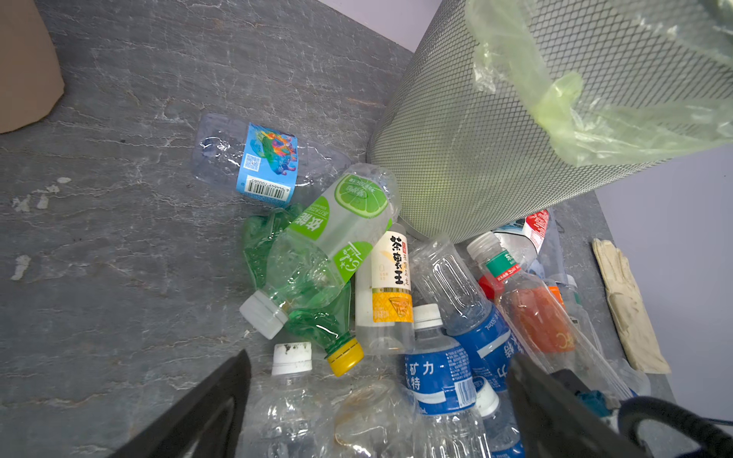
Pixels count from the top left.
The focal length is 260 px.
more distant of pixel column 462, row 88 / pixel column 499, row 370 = pixel column 499, row 370
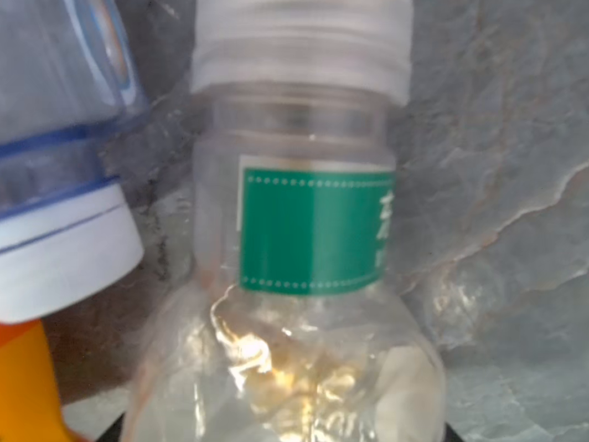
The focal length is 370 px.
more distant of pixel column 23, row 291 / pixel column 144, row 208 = pixel column 144, row 208
